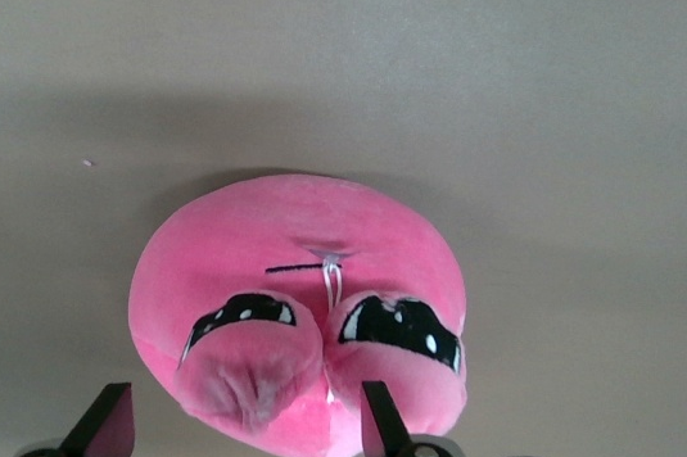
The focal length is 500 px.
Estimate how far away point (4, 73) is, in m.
0.321
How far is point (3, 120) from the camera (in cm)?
33.0
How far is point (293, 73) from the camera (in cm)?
31.3
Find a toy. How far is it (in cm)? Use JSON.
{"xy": [285, 290], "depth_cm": 21.6}
